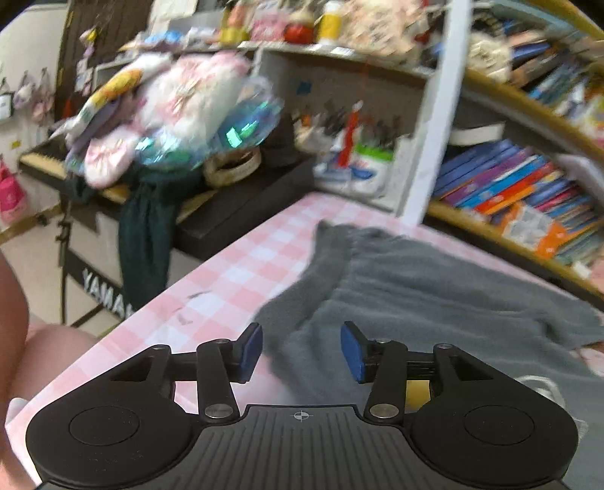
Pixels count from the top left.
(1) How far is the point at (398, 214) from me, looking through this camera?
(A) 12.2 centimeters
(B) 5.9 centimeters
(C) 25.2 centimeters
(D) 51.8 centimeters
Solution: (D)
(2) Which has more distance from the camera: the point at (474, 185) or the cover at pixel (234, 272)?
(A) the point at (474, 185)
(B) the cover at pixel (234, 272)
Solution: (A)
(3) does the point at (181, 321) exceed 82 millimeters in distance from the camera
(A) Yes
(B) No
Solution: (A)
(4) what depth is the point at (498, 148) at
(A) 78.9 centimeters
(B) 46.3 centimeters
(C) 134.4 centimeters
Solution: (B)
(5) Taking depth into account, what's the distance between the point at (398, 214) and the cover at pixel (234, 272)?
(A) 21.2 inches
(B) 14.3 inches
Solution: (B)
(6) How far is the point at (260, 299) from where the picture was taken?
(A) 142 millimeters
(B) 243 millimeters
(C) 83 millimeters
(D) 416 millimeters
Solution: (B)
